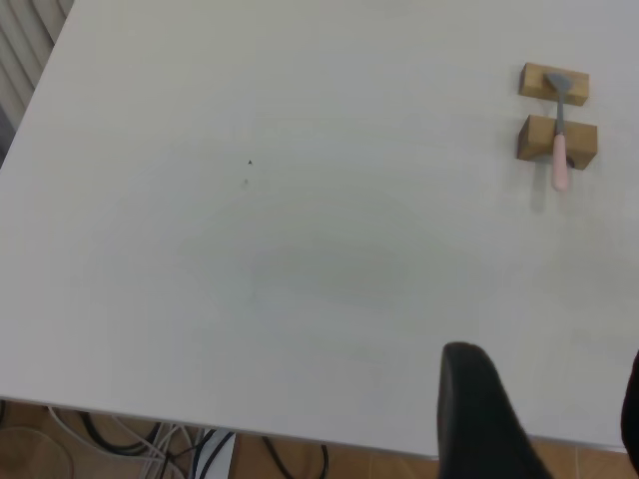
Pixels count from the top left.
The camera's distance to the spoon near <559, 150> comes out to 521mm.
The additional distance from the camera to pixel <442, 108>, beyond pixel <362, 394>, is 121mm.
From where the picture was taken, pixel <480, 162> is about 559mm away.
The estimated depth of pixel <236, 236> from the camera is 519mm.
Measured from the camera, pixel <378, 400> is 462mm away.
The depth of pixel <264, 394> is 461mm.
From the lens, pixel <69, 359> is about 469mm away.
